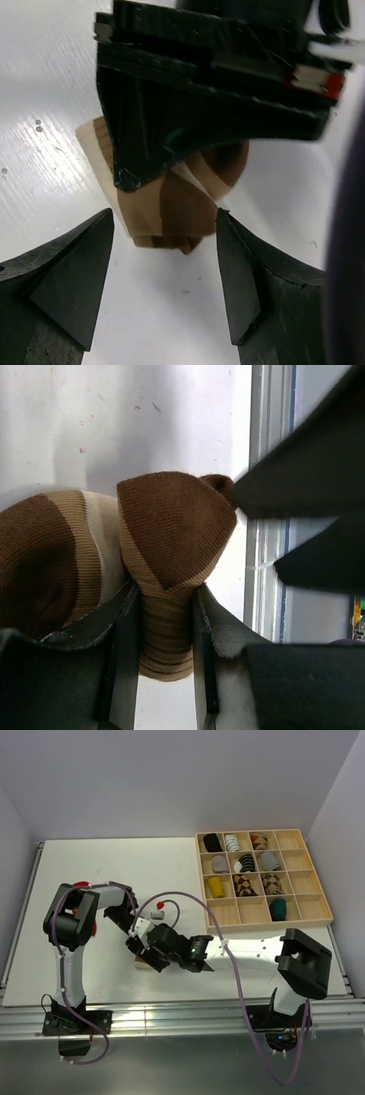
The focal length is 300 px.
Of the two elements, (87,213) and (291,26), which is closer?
(291,26)

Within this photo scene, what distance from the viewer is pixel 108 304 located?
223 mm

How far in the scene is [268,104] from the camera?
105 millimetres

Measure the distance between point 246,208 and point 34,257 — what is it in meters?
0.173

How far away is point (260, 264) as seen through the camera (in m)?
0.082

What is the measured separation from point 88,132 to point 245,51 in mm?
113

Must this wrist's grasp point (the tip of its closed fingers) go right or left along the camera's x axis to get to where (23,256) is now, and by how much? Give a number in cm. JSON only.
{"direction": "left", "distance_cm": 3.8}

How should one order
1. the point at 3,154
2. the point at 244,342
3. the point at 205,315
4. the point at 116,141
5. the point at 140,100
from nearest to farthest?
the point at 244,342 < the point at 140,100 < the point at 116,141 < the point at 3,154 < the point at 205,315

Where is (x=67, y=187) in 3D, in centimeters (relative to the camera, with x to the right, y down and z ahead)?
(-8.3, 0.4, 21.5)

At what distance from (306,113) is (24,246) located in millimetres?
206

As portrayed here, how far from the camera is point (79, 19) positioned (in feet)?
0.687

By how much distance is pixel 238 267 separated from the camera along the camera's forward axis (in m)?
0.093

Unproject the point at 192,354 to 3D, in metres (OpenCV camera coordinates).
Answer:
(0.008, 0.134, 0.233)

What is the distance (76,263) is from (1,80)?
0.177 metres

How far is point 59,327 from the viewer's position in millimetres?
81

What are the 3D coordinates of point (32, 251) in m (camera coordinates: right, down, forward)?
(-0.046, 0.021, 0.090)

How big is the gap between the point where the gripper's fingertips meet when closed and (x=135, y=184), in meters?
0.033

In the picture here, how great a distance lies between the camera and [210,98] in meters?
0.120

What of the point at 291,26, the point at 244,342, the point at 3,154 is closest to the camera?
the point at 244,342

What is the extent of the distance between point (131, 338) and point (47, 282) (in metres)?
0.180

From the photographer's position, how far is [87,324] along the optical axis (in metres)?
0.107

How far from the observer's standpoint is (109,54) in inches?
4.92

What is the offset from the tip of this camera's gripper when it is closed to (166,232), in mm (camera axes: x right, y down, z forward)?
(1, 10, 17)

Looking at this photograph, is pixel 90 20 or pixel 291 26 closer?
pixel 291 26

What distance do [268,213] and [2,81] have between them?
0.218 metres

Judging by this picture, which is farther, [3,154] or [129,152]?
[3,154]

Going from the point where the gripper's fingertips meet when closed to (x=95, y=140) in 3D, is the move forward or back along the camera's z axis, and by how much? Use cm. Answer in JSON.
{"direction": "forward", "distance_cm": 2.9}
